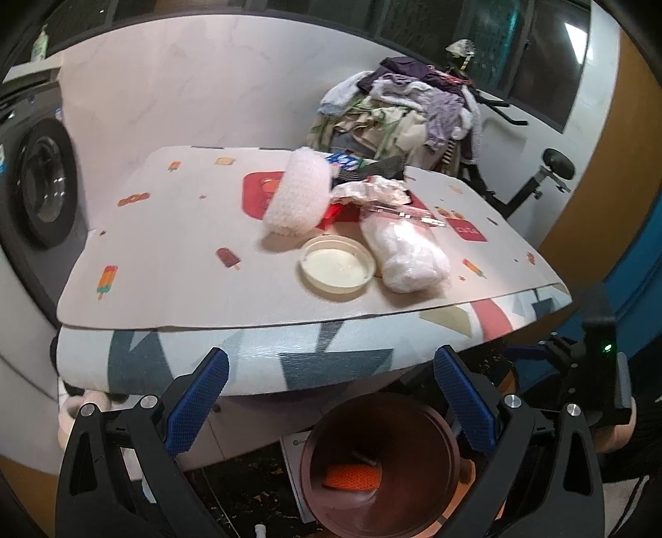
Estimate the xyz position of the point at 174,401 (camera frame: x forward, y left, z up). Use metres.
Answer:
(0.068, 0.053, -0.043)

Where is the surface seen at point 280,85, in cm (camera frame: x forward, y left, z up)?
(94.3, 23.0, 89.9)

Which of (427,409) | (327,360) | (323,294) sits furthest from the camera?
(427,409)

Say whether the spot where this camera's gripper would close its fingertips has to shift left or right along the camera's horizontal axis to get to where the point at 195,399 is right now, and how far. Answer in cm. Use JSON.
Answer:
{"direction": "left", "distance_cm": 4.9}

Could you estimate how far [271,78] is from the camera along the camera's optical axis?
900 millimetres

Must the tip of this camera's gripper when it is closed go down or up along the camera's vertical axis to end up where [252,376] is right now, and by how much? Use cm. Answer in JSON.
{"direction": "down", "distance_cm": 5.7}

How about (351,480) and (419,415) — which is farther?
(351,480)

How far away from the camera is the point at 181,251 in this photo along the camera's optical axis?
28.2 centimetres

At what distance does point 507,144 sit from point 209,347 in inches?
69.87

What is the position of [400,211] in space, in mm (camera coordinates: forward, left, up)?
(319, -93, 83)

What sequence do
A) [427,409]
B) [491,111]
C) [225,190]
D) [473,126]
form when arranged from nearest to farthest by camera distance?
[427,409]
[225,190]
[473,126]
[491,111]

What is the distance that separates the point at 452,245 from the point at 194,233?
0.428 meters

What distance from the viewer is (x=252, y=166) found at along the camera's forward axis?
0.493 m

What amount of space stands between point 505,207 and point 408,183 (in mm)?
876

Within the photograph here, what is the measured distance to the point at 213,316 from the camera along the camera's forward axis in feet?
0.769

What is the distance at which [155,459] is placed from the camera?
0.042 metres

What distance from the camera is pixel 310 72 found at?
3.127ft

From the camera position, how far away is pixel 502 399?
6.5cm

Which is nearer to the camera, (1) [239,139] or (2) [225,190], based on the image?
(2) [225,190]

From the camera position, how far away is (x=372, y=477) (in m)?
0.434

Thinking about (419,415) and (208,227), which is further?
(419,415)

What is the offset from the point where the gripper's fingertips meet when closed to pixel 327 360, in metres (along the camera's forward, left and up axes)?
(0.106, 0.001, -0.048)

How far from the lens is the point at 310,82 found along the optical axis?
99.2 centimetres

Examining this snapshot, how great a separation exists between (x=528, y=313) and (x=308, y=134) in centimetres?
124.0

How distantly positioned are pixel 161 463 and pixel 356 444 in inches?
21.52

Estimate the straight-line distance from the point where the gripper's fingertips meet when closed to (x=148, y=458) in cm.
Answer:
10.2

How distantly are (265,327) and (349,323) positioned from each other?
8.9 centimetres
